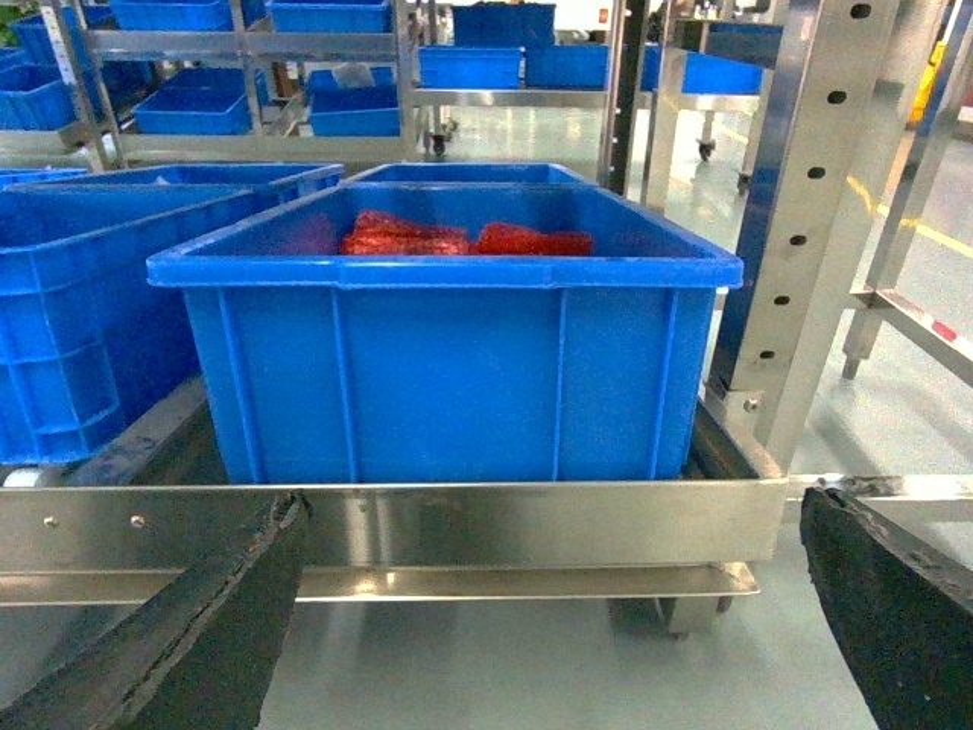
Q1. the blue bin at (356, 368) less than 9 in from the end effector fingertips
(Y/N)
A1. N

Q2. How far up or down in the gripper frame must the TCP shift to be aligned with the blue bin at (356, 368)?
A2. down 4.4 in

